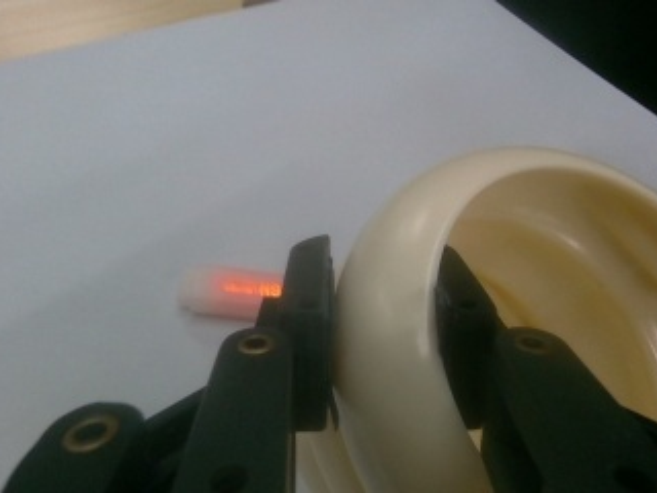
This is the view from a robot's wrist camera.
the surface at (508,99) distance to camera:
40.5 cm.
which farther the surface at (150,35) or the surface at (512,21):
The surface at (512,21).
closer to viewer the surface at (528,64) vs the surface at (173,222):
The surface at (173,222).
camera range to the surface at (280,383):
6.4 cm.
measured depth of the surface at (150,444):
6.4 cm.
